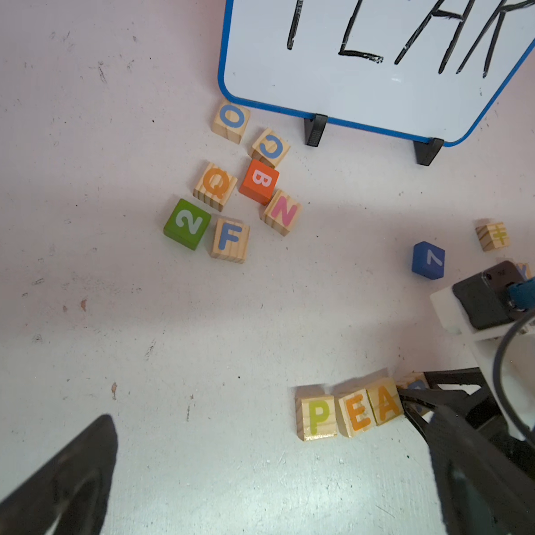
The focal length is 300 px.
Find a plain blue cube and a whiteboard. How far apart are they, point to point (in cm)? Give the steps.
Plain blue cube: pixel (430, 257), depth ≈ 31.9 cm
Whiteboard: pixel (349, 60), depth ≈ 28.0 cm
Difference in the image plane ≈ 19.7 cm
Depth difference = 31.9 − 28.0 = 3.9 cm
Straight-line distance = √(difference in the image plane² + depth difference²) = √(19.7² + 3.9²) = 20.1 cm
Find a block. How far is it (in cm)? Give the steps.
Location: (189, 220)
Edge pixels: (178, 241), (196, 206)
Size in the image = √((196 − 178)² + (241 − 206)²) = 39 px
Actual size ≈ 3.2 cm
Distance from the camera = focal length × actual size ÷ size in the image = 300 × 3.2 ÷ 39 = 24.6 cm
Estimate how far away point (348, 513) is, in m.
0.25
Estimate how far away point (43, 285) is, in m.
0.22
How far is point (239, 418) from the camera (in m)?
0.24
